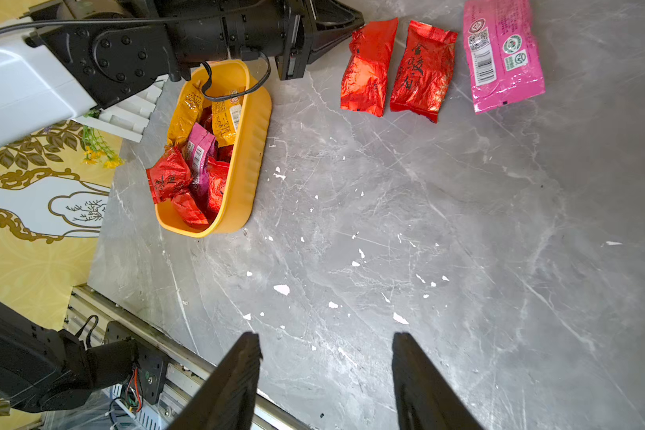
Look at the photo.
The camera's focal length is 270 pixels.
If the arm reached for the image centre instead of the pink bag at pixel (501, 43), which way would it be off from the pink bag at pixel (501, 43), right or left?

left

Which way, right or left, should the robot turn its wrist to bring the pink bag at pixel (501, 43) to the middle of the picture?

right

